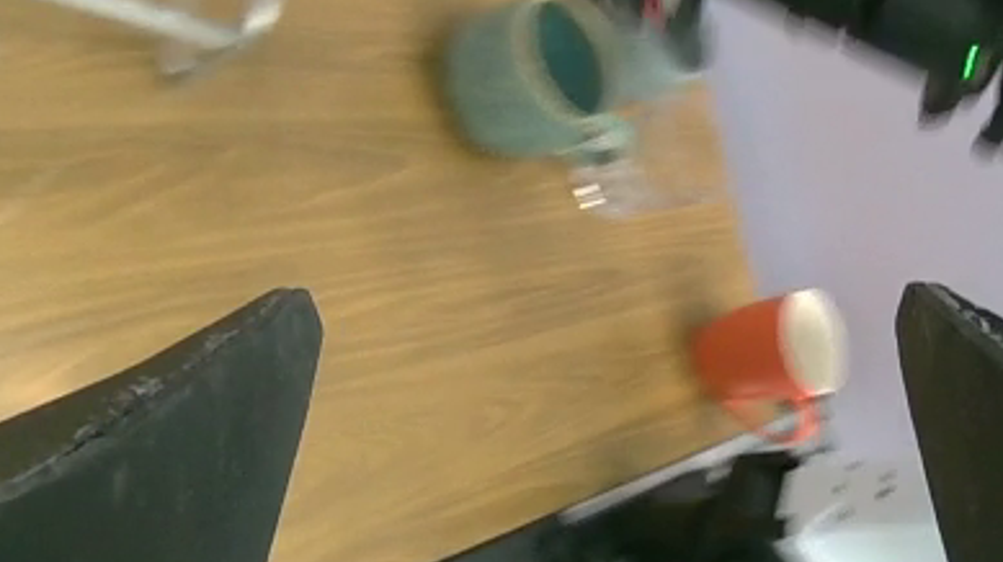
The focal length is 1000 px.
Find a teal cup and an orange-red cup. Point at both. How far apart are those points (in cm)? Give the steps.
Teal cup: at (532, 70), depth ≈ 63.8 cm
Orange-red cup: at (767, 349), depth ≈ 77.6 cm
Offset in the image plane ≈ 26.4 cm
Depth offset = 77.6 - 63.8 = 13.8 cm
Total distance = √(offset in the image plane² + depth offset²) = √(26.4² + 13.8²) = 29.8 cm
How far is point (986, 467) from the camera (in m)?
0.115
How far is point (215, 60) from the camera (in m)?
0.542
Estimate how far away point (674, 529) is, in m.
0.669
